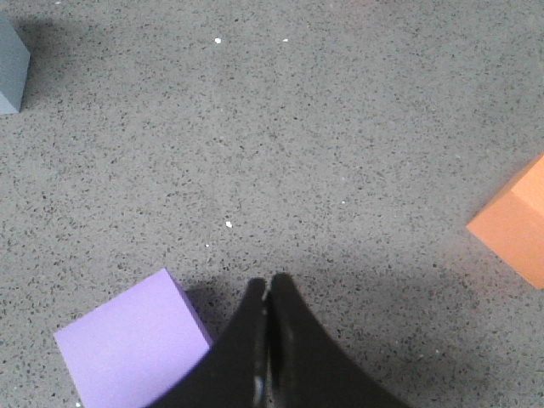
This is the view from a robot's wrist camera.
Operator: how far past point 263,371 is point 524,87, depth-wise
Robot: by 0.271 meters
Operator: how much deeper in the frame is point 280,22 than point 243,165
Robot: Close to 0.060 meters.
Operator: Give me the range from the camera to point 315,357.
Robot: That's 0.076 meters.
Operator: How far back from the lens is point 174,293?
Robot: The camera is 0.214 meters from point 174,293.
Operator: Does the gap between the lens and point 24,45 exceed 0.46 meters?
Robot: no
